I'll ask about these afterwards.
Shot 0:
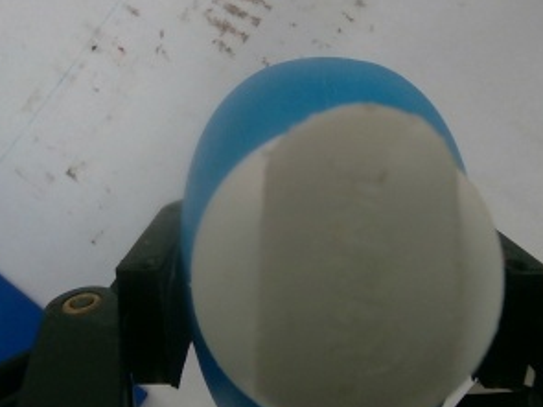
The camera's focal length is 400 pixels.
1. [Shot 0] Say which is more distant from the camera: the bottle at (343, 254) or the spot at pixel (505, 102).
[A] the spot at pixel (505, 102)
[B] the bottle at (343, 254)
A
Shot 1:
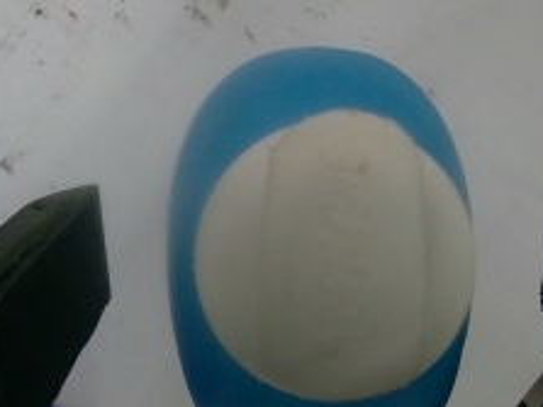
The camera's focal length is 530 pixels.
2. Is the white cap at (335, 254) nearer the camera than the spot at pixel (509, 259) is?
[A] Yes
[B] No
A
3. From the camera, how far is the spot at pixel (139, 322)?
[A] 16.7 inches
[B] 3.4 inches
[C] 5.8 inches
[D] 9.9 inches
D
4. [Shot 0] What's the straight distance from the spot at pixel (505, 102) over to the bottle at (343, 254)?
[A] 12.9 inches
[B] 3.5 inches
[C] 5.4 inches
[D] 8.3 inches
D
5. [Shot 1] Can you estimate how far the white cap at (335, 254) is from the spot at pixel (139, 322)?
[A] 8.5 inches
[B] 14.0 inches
A
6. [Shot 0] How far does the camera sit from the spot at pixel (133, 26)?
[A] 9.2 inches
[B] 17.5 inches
A
